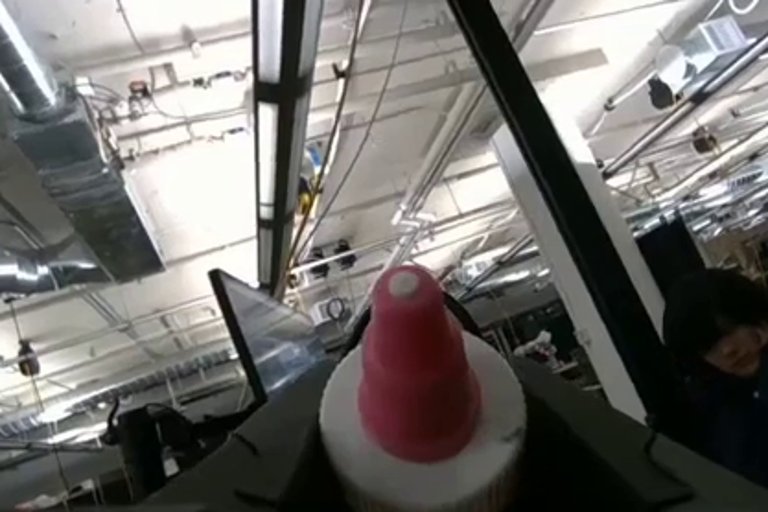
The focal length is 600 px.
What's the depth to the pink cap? 70 mm.
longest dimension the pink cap 24 mm.
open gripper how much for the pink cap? 13 mm.
